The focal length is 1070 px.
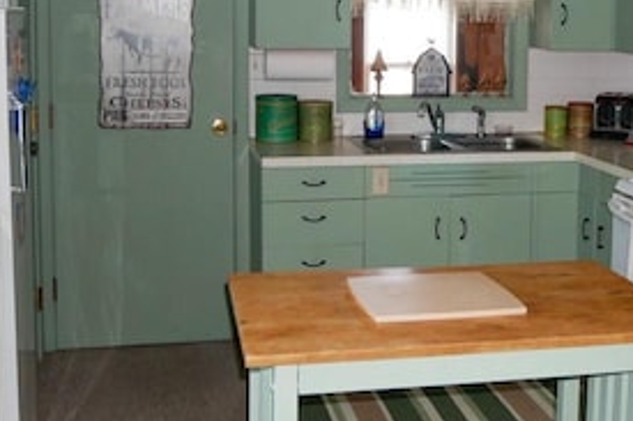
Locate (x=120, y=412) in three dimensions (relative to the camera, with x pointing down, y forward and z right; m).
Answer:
(0.81, 4.51, -0.78)

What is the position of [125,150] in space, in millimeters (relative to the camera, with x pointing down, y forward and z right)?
(-290, 5190, -900)

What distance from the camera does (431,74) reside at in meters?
5.35

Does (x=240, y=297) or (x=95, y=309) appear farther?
(x=95, y=309)

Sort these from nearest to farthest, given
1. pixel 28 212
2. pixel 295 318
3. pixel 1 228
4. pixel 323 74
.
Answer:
pixel 295 318
pixel 1 228
pixel 28 212
pixel 323 74

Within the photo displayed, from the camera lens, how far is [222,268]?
5.34 meters

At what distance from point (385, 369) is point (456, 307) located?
27cm

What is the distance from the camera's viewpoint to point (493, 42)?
537 centimetres

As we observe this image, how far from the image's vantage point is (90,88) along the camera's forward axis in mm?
5134

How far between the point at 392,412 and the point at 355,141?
1387 mm

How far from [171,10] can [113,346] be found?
1.64 metres

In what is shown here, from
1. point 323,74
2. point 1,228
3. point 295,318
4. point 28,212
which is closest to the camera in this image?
point 295,318

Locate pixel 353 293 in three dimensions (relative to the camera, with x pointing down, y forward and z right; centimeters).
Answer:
(20, 267, 9)

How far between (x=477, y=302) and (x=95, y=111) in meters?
3.03

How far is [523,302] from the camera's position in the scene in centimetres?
264

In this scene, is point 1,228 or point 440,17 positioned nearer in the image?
point 1,228

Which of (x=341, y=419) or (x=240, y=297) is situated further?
(x=341, y=419)

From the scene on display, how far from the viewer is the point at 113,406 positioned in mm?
4587

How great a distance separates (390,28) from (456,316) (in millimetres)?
3024

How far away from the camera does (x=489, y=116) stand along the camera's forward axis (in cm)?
542

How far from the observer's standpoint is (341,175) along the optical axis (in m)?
4.72

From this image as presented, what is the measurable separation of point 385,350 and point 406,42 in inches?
127

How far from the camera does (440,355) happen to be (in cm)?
235
